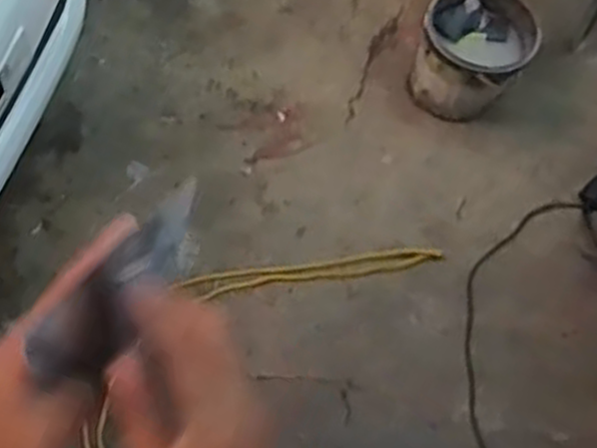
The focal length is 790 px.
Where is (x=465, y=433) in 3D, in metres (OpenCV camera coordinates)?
(0.305, 0.396, 1.664)

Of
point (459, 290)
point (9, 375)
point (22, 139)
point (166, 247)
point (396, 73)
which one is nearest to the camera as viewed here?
point (9, 375)

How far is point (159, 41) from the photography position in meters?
1.925

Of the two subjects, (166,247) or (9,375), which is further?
(166,247)

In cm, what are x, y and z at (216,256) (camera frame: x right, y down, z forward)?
(-18.6, 6.9, 174.9)

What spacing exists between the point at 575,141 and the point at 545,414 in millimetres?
615

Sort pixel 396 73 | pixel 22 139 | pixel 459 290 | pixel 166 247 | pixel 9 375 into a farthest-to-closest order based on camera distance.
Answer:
1. pixel 396 73
2. pixel 459 290
3. pixel 22 139
4. pixel 166 247
5. pixel 9 375

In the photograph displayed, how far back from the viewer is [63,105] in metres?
1.793

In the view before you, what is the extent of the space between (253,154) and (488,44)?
0.579m

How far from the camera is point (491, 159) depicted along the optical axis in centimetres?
191.3

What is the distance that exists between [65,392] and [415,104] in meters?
1.679

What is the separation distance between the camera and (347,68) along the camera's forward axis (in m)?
1.994

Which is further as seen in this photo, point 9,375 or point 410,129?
point 410,129

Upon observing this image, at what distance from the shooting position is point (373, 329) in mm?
1714

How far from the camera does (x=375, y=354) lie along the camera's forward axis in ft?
5.573

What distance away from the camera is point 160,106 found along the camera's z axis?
1851 millimetres

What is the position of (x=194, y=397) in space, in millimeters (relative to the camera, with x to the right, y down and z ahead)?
(-50, 80, 377)

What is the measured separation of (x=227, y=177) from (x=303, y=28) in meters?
0.491

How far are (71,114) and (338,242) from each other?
0.675m

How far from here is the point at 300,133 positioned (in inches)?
74.36

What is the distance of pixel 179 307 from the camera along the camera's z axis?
39.8 cm

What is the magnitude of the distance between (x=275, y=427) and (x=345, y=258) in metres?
0.386
